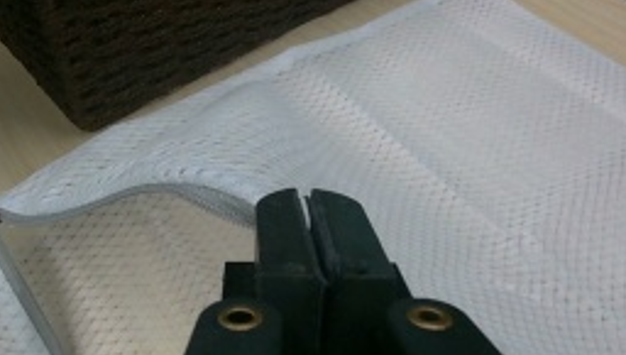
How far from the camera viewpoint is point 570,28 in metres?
0.431

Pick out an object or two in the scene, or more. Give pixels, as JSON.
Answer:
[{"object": "mesh bag", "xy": [497, 138]}]

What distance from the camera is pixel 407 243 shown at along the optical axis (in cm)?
28.6

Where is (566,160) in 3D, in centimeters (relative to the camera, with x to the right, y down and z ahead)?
(15.0, -1.0, 33.5)

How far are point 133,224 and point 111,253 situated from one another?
0.068ft

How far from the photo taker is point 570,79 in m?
0.386

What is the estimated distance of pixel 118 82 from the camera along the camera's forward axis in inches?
12.47

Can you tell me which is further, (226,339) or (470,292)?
(470,292)

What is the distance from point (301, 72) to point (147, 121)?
0.111 metres

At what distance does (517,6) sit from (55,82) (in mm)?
342

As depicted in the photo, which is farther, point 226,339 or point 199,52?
point 199,52

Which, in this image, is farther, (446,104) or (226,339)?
(446,104)

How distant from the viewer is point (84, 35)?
0.284 meters

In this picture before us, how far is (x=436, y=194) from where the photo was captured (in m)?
0.309

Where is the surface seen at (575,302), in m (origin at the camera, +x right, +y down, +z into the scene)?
(0.128, 0.061, 0.271)

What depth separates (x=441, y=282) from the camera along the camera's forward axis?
27.2cm

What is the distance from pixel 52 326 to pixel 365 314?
0.698 ft

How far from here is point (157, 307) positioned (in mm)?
254
